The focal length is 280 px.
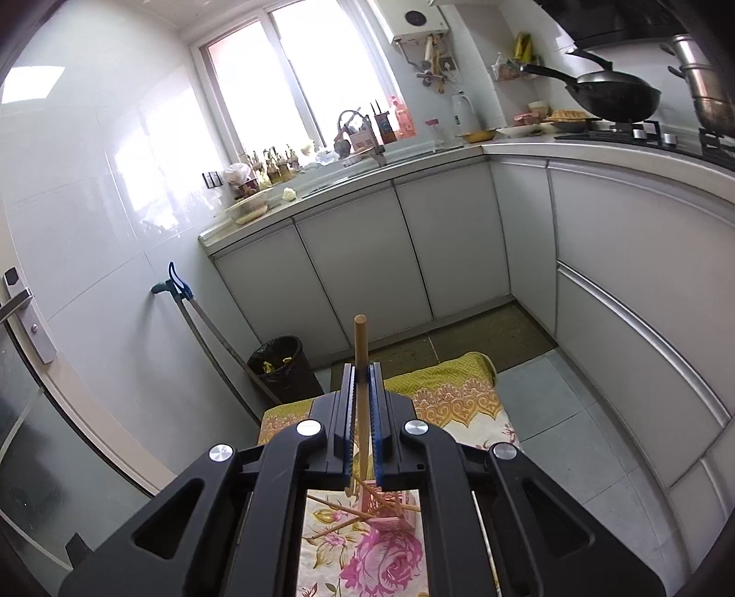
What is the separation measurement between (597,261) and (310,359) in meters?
1.251

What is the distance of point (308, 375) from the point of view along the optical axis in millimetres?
1119

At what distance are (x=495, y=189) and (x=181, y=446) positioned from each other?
4.670ft

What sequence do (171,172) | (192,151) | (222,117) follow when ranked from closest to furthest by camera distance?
(171,172) → (192,151) → (222,117)

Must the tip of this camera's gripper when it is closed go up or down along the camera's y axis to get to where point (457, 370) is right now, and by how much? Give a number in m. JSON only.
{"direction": "down", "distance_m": 0.133}

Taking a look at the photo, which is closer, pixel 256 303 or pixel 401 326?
pixel 256 303

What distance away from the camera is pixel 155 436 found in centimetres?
53.3

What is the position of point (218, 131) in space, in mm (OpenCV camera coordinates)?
(-911, -1096, 1383)

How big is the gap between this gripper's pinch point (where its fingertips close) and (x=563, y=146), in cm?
72.4

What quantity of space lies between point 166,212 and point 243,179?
701mm

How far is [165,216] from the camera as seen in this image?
83.9cm

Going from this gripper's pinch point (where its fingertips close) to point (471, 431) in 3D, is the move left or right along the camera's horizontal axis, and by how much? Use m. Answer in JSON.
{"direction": "right", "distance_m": 0.227}

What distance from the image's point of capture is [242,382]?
3.423 ft

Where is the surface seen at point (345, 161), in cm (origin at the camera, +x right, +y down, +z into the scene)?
(-8.9, -75.1, 136.8)

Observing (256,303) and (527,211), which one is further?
(256,303)

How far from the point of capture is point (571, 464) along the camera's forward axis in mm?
560

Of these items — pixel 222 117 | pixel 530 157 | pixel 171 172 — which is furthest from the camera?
pixel 222 117

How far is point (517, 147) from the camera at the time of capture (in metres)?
0.683

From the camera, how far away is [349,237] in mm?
1089

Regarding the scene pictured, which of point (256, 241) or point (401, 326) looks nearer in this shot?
point (256, 241)

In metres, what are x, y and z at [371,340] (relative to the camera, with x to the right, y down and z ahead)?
(0.044, 0.172, 1.324)

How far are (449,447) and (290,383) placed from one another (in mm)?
1034

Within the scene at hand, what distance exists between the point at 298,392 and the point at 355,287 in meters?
0.491

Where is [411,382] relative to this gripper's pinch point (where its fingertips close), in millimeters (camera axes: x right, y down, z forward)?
(123, 165, 567)

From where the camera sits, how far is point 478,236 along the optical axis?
1.104 metres

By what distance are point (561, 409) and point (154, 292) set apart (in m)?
1.374

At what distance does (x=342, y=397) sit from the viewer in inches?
3.87
